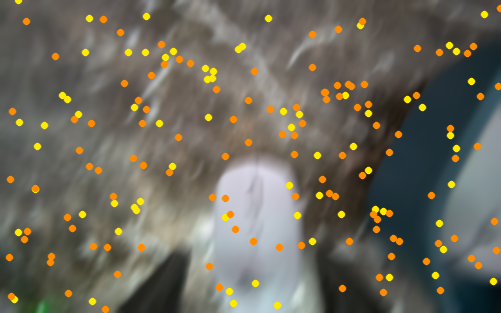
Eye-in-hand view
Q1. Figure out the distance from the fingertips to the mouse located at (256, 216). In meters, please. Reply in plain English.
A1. The fingertips are 0.021 metres from the mouse located at (256, 216).

